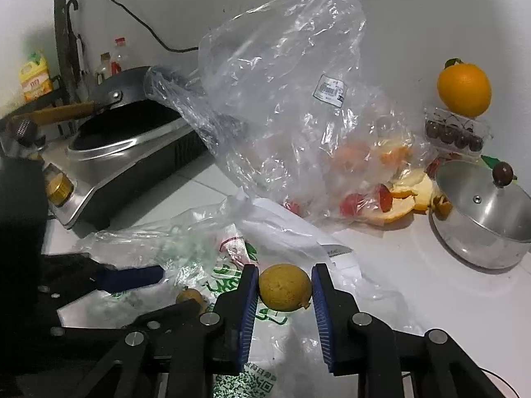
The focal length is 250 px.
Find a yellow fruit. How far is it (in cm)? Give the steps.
Pixel: (285, 286)
Edges: (285, 263), (285, 312)
Span in the image = 312 − 263 = 49 px
Real span ≈ 2.2 cm
Distance from the camera = focal length × real span / span in the image = 250 × 2.2 / 49 = 11.2 cm
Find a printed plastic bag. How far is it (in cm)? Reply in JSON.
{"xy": [243, 383], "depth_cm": 15.2}
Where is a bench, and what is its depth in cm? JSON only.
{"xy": [453, 288], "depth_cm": 20.8}
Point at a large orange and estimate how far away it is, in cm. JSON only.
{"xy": [464, 89], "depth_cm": 27.8}
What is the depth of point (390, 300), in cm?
15.1
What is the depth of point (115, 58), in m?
0.516
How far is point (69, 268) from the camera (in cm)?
13.3
